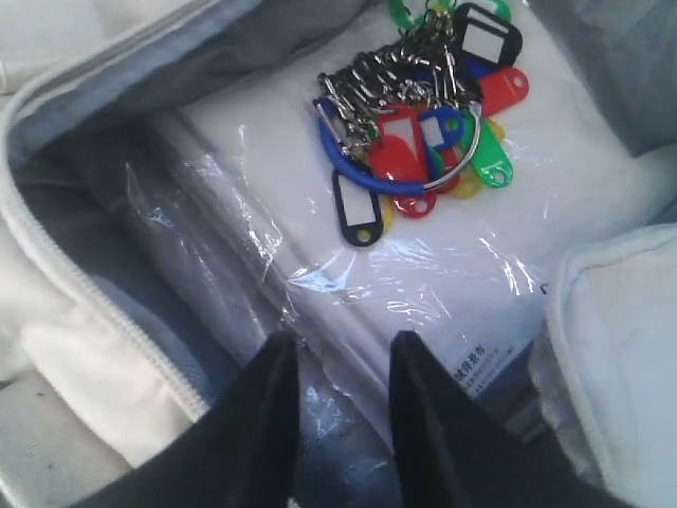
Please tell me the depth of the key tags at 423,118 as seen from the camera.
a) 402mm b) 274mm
b)
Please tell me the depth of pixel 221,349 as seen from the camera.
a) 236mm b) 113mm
a)
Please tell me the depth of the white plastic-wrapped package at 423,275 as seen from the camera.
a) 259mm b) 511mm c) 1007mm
a)
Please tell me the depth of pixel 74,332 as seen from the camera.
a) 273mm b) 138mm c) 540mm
b)
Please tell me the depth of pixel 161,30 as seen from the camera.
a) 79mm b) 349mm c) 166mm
c)
